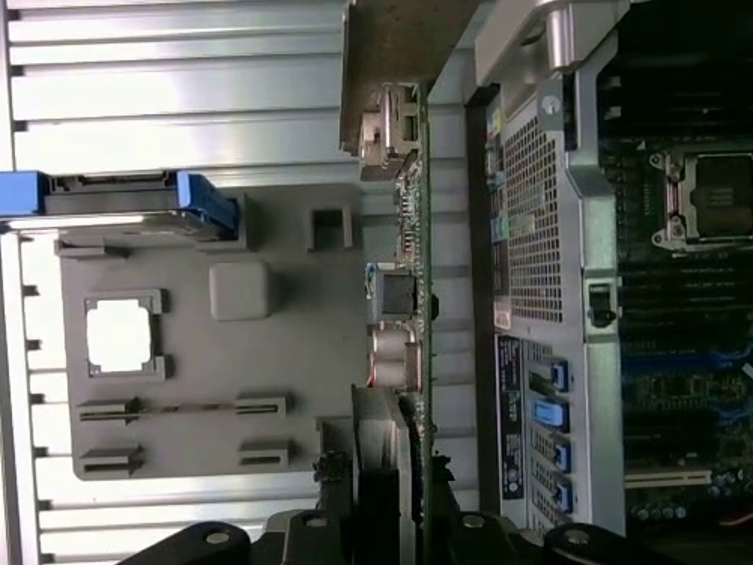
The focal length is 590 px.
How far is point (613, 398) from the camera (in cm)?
27.0
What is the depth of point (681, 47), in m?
0.39
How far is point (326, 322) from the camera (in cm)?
43.0
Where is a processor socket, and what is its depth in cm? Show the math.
Position in the image: (723, 187)
Endpoints: (718, 144), (722, 248)
Size in the image = √((722 − 718)² + (248 − 144)²) = 104 px
Real size ≈ 7.3 cm
Distance = focal length × real size ÷ size in the image = 590 × 7.3 ÷ 104 = 41.4 cm
